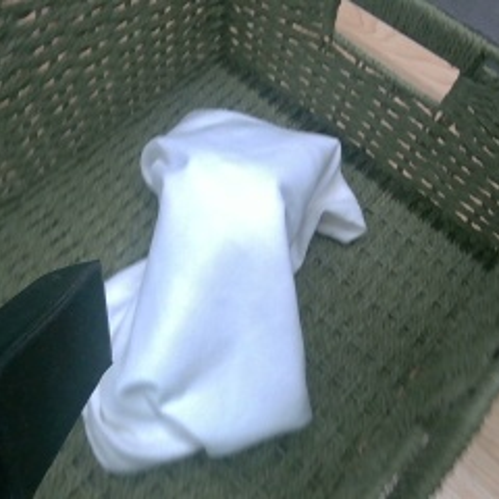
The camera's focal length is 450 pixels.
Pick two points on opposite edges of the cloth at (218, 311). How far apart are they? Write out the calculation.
True size ≈ 18.1 cm
Endpoints: (177, 458), (272, 126)
Size in pixels = √((272 - 177)² + (458 - 126)²) = 345 px
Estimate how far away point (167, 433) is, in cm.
20.6
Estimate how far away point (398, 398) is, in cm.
24.9
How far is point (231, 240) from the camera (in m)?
0.20
